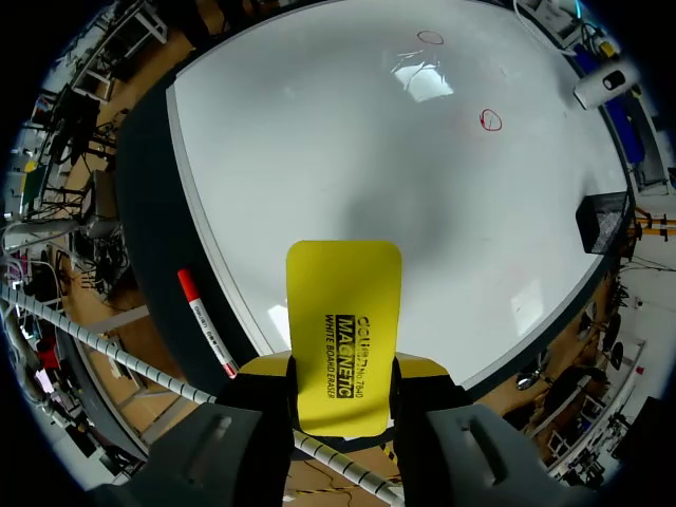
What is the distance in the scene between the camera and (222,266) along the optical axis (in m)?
0.20

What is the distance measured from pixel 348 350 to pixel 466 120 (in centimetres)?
24.9

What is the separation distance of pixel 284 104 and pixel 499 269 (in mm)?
286

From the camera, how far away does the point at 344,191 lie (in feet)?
0.63

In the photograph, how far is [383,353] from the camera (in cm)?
8.7

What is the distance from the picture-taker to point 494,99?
17.6 cm

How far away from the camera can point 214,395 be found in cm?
22.4

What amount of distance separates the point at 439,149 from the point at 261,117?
0.610 ft

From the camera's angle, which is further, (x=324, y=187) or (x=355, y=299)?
(x=324, y=187)

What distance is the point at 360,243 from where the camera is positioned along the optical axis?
0.09 meters

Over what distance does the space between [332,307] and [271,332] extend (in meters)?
0.15

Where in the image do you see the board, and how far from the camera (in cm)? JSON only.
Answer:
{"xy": [449, 285], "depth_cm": 19.8}

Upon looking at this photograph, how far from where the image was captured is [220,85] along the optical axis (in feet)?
0.61

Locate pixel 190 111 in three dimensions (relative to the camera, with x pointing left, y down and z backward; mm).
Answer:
(197, -189, -188)

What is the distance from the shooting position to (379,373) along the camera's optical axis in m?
0.09

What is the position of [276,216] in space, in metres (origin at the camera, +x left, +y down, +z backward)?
(0.062, -0.039, -0.196)

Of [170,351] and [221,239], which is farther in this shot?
[170,351]

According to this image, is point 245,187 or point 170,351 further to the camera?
point 170,351
